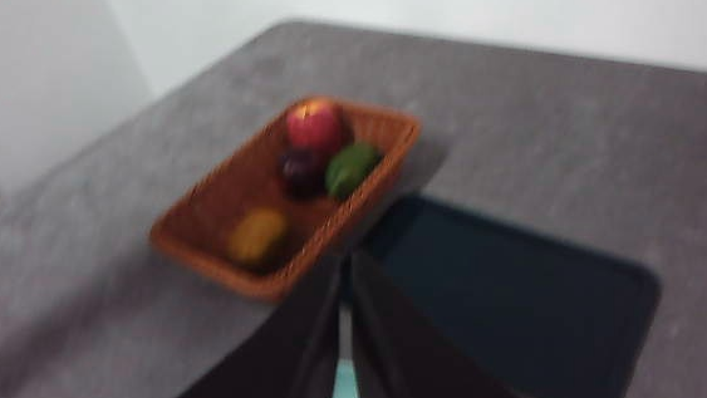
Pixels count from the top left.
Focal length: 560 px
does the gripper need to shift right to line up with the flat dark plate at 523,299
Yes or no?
Yes.
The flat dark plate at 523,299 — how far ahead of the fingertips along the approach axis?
31.6 centimeters.
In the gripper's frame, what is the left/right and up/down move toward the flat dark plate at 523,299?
Right 16.1 centimeters / down 25.0 centimeters.
